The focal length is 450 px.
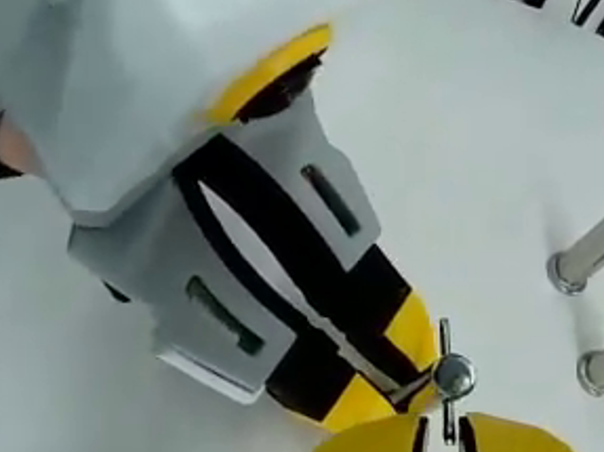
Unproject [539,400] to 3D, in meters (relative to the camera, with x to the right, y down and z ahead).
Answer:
(0.105, 0.083, 0.172)

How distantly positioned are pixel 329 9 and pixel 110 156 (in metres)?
0.040

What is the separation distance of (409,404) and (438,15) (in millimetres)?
334

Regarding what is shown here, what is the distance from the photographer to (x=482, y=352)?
0.184 meters

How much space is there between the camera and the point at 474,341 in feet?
0.613

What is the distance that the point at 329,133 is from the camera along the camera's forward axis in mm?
246

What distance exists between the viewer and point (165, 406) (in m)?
0.158

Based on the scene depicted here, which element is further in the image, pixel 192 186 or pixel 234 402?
pixel 234 402

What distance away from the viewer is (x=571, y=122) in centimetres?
29.3

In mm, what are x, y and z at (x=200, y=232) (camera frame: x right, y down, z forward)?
(-26, 2, 112)

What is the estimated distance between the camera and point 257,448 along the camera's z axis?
0.154m

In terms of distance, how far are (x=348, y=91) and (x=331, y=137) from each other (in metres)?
0.044

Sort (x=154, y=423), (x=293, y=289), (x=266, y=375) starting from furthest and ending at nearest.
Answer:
1. (x=293, y=289)
2. (x=154, y=423)
3. (x=266, y=375)

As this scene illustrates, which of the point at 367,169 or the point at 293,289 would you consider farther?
the point at 367,169

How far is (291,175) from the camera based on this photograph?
0.131 m

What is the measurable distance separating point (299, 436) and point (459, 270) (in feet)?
0.365

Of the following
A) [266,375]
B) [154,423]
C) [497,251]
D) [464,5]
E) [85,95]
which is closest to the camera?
[85,95]

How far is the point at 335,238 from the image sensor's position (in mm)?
136

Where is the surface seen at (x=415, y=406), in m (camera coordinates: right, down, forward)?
(0.035, 0.059, 0.133)

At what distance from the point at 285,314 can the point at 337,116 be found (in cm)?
15.8

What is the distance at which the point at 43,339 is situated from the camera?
163 millimetres

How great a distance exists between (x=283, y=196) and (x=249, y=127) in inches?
0.88

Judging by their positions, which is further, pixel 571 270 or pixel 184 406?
pixel 571 270
